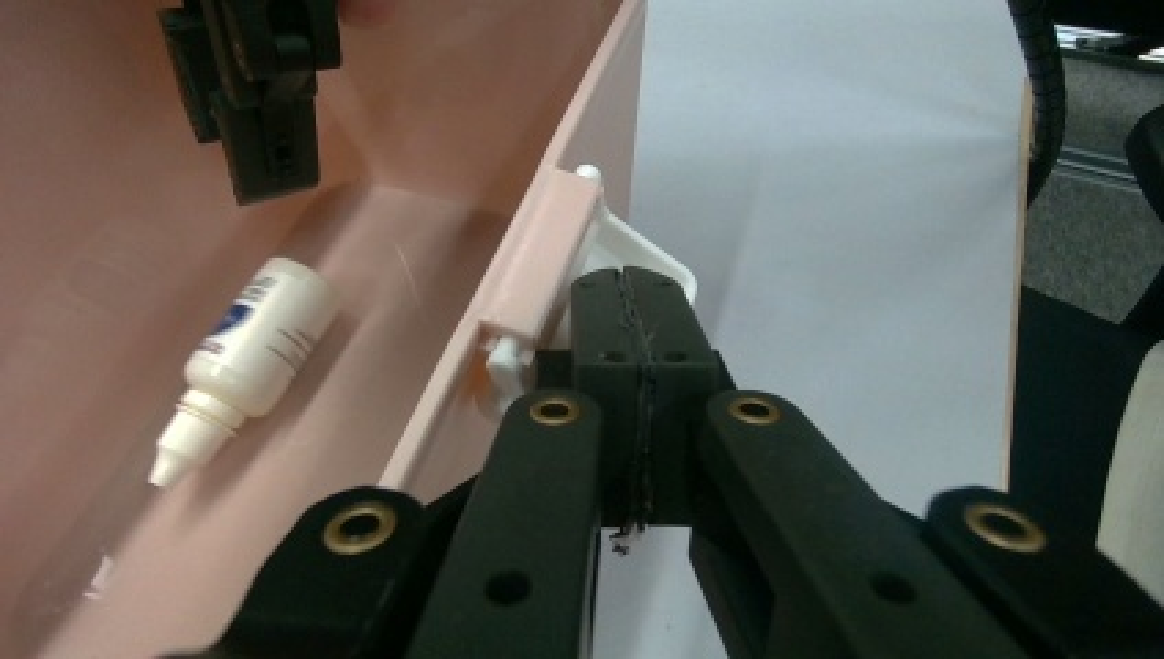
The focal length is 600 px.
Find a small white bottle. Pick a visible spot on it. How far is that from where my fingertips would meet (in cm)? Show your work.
Where the fingertips would meet: at (608, 303), depth ≈ 10.8 cm
Small white bottle: at (245, 363), depth ≈ 20.0 cm
Forward = object depth − fingertip depth = 20.0 − 10.8 = 9.2 cm
Right of the fingertips ≈ -11.8 cm
Down from the fingertips ≈ 1.6 cm
Straight-line distance = √(forward² + right² + down²) = √(9.2² + (-11.8)² + 1.6²) = 15.0 cm
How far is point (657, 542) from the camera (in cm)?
19.1
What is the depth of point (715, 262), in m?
0.248
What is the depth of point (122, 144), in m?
0.189
